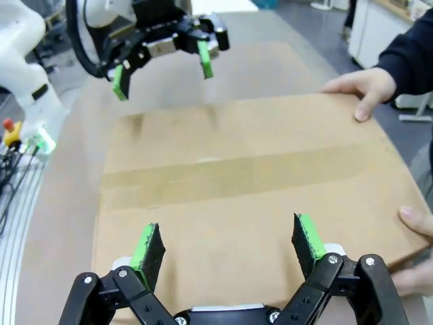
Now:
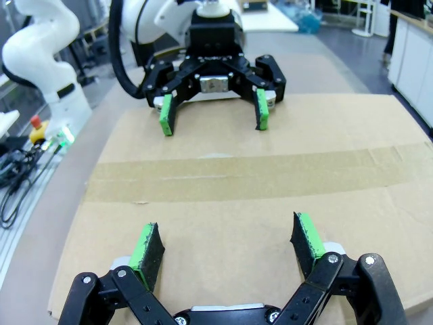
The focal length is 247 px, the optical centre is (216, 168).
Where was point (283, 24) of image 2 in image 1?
[244, 6]
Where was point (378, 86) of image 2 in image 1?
[338, 58]
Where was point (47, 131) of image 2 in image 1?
[21, 133]
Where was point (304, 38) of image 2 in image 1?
[263, 15]
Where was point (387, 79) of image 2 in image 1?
[347, 52]
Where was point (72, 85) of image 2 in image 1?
[45, 86]
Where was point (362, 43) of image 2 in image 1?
[321, 17]
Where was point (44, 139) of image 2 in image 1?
[20, 142]
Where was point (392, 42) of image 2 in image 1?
[351, 17]
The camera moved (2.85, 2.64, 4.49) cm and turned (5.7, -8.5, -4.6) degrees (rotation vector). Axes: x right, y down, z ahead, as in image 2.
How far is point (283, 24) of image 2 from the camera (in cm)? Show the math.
Same point in image 1: (244, 6)
Lens distortion: too large to triangulate
Estimated depth ≈ 114.6 cm
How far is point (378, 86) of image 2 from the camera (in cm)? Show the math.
Same point in image 1: (338, 58)
Lens distortion: too large to triangulate
Estimated depth ≈ 224.2 cm
